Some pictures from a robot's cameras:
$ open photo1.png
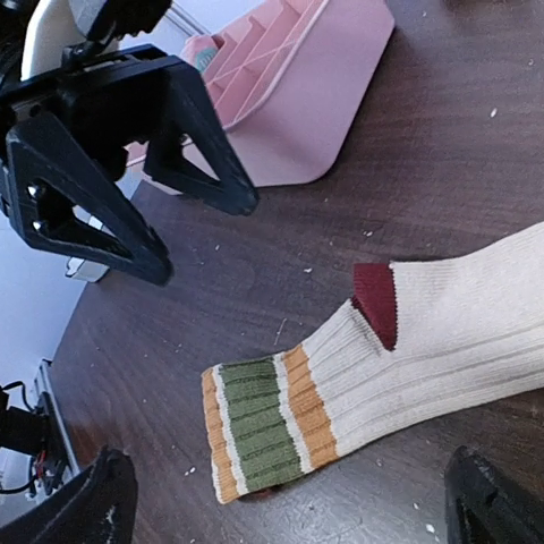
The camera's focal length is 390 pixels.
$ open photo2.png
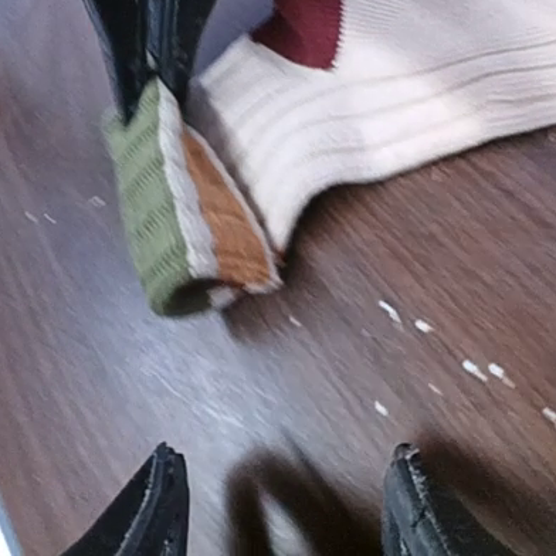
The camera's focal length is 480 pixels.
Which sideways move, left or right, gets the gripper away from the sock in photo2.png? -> Left.
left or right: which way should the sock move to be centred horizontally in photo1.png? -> Left.
